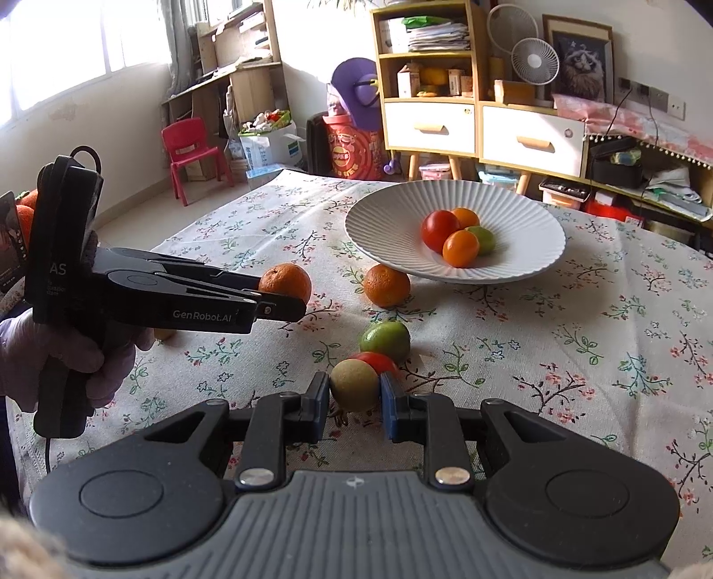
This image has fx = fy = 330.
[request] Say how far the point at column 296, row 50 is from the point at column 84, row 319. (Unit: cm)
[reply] 186.8 centimeters.
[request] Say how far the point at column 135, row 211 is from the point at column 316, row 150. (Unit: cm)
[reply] 139.0 centimeters.
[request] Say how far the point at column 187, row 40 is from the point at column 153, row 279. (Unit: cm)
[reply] 264.9 centimeters.
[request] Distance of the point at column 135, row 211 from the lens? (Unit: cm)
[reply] 184.4 centimeters.
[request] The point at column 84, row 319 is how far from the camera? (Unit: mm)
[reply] 139 millimeters.
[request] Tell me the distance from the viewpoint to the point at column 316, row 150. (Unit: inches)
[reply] 54.5 inches.
